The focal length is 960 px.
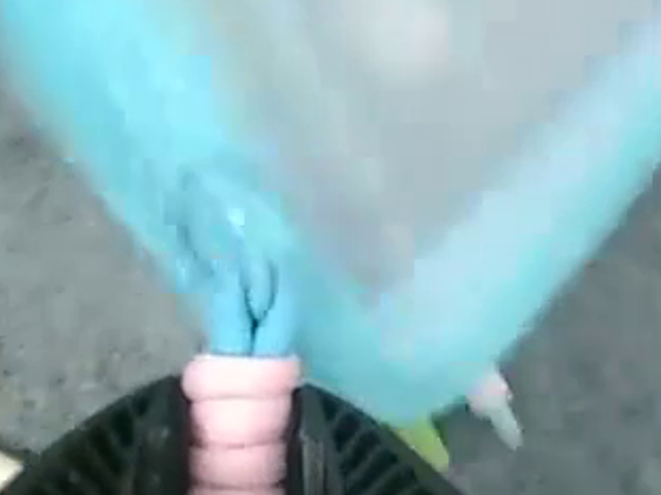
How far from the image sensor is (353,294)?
8.52 inches

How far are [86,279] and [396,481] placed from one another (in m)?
0.12

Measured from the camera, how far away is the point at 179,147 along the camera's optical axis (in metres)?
0.21

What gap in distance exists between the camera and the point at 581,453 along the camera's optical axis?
0.24 meters

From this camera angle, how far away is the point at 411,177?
0.754 feet

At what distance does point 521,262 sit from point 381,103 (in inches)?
2.05

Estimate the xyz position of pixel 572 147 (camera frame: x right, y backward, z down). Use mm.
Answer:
(60, -240, -25)

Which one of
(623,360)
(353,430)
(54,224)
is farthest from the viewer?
(623,360)

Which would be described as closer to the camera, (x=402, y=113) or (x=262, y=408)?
(x=262, y=408)

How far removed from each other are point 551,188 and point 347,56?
6.0 cm

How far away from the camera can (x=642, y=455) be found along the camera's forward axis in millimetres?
248

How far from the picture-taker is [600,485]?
0.25m

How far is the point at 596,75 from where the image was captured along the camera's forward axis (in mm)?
241

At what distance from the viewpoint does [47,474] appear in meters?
0.10

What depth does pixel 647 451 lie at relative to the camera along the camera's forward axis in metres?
0.25

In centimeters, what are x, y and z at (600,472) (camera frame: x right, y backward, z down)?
(6.8, -24.5, 5.7)

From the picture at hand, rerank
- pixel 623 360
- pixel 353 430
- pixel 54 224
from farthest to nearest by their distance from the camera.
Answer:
pixel 623 360 > pixel 54 224 > pixel 353 430

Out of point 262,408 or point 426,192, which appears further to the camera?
point 426,192

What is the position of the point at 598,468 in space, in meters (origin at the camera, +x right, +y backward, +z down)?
(0.068, -0.245, 0.056)

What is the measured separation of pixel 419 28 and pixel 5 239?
10.7 cm

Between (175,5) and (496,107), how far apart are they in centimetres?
8.0

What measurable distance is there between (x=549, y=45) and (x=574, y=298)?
6.3 cm
